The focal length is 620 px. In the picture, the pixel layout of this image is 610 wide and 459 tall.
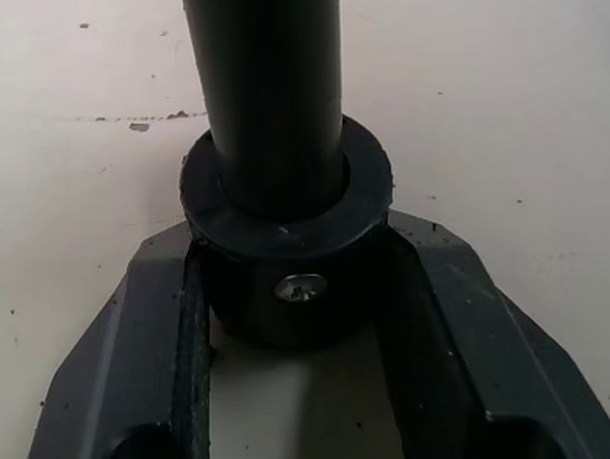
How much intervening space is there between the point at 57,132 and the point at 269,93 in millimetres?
76

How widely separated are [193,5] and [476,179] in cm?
7.0

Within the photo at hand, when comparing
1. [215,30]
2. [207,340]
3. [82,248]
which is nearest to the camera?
[215,30]

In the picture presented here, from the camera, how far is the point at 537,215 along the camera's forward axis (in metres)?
0.112

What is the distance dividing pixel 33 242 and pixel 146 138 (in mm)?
30

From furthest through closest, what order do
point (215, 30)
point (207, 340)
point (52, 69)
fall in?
1. point (52, 69)
2. point (207, 340)
3. point (215, 30)

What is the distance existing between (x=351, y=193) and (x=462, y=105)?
2.16 inches

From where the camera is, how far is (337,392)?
0.316 ft

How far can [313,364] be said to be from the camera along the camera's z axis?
0.098 m

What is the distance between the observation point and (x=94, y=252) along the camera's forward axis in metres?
0.109

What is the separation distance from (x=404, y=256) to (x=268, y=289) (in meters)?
0.018

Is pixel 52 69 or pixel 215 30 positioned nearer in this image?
pixel 215 30

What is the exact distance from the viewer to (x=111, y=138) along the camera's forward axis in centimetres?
12.4

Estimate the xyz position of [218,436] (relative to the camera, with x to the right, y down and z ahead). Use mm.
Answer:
(-13, 30, 93)

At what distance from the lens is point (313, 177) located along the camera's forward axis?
7.6 cm

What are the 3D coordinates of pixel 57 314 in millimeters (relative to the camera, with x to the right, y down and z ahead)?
(-42, 15, 103)

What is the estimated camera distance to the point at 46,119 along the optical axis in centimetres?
12.7

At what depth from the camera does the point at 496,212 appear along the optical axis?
4.41 inches

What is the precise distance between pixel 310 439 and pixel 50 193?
6.7 cm

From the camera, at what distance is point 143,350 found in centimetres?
6.5

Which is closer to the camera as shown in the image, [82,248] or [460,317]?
[460,317]

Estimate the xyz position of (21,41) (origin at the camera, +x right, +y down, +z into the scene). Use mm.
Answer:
(-70, -46, 142)

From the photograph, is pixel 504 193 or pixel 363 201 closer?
pixel 363 201
